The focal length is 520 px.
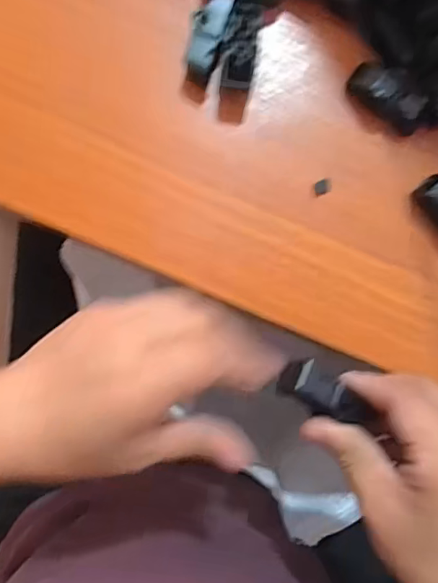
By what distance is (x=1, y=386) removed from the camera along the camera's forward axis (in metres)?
0.22

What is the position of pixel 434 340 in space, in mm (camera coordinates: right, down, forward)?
(118, 27, 281)

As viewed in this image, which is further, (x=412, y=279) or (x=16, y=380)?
(x=412, y=279)

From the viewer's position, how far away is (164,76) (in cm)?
29.6

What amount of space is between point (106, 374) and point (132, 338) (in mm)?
18

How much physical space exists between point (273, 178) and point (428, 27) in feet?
0.35

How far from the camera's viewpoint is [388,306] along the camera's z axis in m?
0.28

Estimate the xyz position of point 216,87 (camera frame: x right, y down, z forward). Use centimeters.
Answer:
(-0.2, -11.2, 29.2)

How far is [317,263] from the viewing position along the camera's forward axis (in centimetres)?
28.1

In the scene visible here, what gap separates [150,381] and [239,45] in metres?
0.18

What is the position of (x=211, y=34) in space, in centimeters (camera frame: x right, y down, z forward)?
(-0.4, -13.3, 27.7)

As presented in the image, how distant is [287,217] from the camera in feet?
0.93

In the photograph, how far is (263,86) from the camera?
0.29 m

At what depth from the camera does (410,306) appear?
281mm

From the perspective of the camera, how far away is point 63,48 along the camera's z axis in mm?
302

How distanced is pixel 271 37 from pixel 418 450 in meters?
0.23

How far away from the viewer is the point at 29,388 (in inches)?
8.35

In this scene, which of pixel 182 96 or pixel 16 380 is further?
pixel 182 96

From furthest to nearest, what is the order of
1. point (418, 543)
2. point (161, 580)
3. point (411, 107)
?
1. point (411, 107)
2. point (161, 580)
3. point (418, 543)

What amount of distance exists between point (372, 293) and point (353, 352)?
0.03 m

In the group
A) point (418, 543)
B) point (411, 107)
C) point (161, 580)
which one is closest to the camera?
point (418, 543)

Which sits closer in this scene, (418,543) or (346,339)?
(418,543)

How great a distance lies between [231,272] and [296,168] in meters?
0.07
